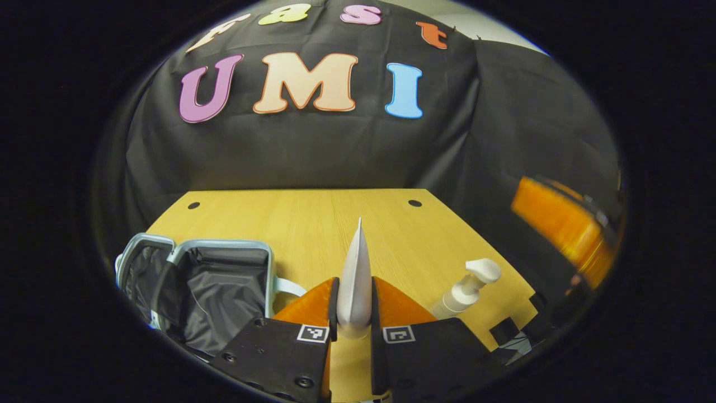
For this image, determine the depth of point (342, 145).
628 mm.
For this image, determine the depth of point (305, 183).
684 mm.
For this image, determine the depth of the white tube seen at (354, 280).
103 mm.
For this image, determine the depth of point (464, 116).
642 mm.
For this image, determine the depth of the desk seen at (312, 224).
491 mm.
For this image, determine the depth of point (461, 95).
586 mm.
